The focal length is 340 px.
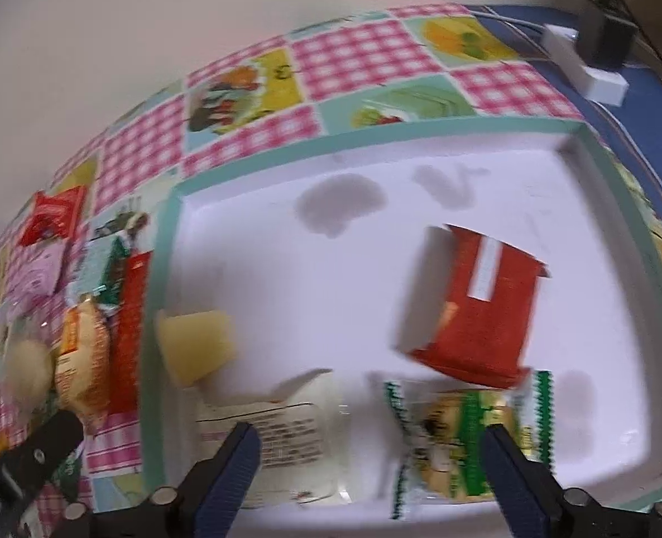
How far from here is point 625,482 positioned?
0.317ft

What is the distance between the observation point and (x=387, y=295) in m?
0.173

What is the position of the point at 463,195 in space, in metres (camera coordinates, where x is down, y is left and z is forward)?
(-0.046, -0.076, 0.190)

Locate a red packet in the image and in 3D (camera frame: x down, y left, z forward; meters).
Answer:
(478,320), at (0.020, -0.061, 0.132)

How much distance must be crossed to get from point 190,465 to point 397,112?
27.2 centimetres

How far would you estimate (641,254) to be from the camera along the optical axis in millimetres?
133

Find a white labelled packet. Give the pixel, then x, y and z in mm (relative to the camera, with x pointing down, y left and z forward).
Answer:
[283, 437], at (72, 22, 136)

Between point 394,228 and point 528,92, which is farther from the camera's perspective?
point 528,92

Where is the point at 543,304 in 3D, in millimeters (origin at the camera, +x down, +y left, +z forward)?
(14, -107, 150)

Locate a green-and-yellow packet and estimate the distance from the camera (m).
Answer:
(461,443), 0.115 m

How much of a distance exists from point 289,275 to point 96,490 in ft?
0.690

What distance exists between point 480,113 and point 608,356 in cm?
18.8

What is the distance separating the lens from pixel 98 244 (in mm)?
228

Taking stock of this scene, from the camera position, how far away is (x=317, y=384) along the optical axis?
0.153m

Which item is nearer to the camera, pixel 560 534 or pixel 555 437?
pixel 560 534

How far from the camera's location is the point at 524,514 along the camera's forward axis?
0.057 m

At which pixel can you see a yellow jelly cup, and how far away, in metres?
[199,345], 0.154 metres

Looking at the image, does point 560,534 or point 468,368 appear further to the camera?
point 468,368

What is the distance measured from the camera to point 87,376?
0.167 meters

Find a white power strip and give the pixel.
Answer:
(584,68)

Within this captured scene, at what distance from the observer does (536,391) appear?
0.410 ft

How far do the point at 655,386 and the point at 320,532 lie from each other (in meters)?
0.193
